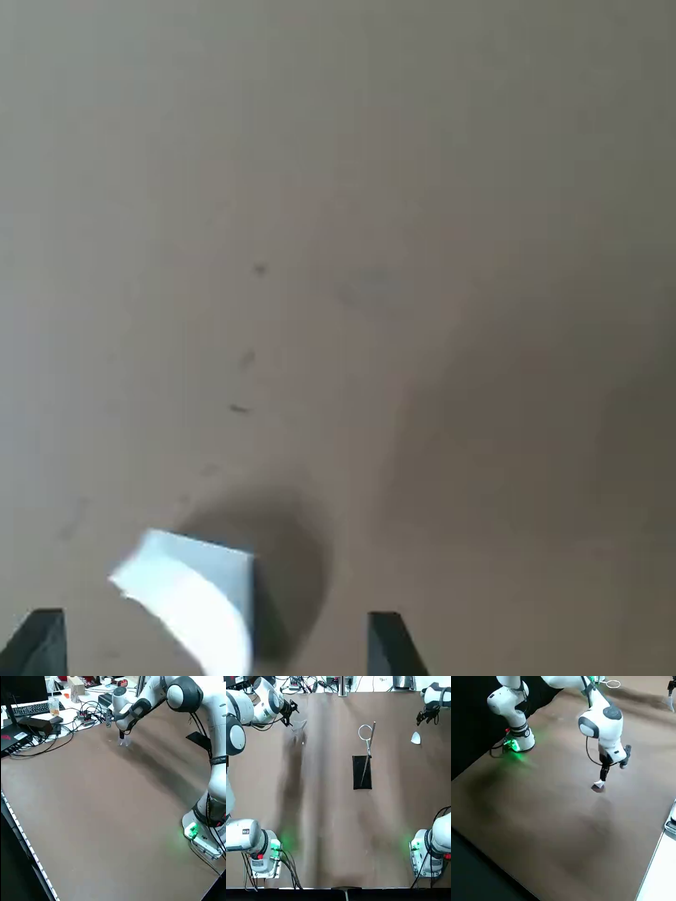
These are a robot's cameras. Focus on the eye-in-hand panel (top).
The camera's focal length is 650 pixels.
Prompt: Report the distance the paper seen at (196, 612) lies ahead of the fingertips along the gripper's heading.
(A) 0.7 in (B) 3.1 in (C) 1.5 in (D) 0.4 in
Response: B

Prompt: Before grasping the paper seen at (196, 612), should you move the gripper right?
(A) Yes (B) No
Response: B

